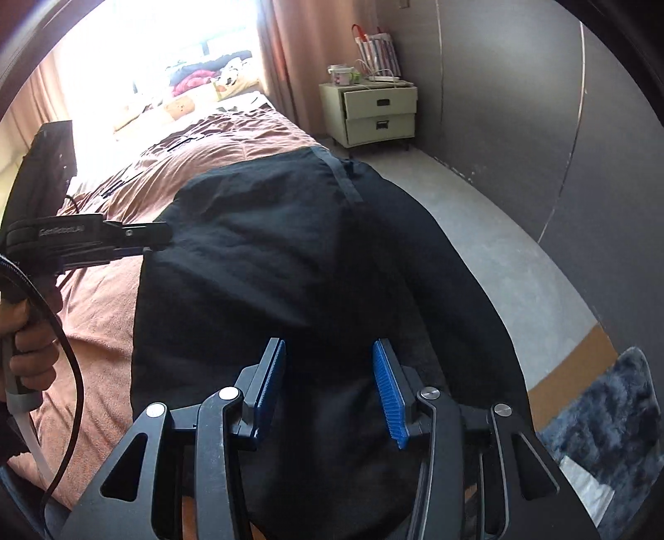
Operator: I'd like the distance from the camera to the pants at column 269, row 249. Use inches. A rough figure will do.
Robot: About 7 inches
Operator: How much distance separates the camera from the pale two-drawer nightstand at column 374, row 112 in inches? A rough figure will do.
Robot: About 51 inches
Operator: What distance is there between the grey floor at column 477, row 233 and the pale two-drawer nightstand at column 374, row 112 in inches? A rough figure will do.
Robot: About 36 inches
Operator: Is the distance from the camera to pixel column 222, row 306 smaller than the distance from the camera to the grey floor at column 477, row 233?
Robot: Yep
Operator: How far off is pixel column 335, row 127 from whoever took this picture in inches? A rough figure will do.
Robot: About 56 inches
